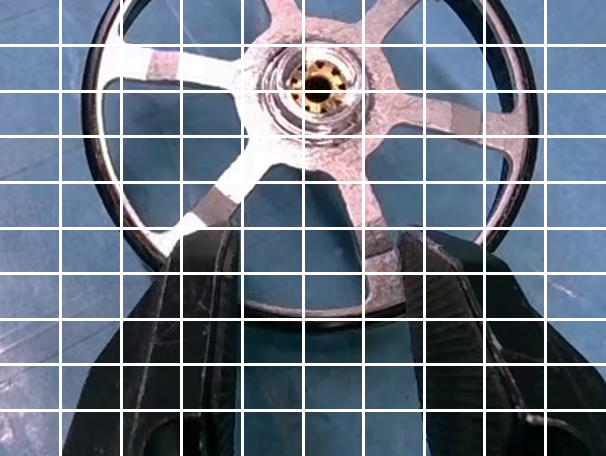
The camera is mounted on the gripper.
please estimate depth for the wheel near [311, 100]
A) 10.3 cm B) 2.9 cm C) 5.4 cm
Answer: A)
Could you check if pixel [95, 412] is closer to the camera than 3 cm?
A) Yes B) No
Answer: B)
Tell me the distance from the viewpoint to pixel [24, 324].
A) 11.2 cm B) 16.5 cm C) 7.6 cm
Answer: A)
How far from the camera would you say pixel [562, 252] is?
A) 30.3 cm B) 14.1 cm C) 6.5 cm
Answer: B)
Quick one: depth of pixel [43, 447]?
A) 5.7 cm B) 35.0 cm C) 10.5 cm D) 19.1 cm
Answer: C)
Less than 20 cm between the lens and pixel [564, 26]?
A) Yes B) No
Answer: A)
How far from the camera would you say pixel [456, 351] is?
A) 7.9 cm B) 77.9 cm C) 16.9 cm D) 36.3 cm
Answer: A)
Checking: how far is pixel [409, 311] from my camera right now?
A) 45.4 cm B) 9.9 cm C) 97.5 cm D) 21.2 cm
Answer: B)
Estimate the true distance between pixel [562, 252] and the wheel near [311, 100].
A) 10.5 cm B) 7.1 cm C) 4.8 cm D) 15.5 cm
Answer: B)
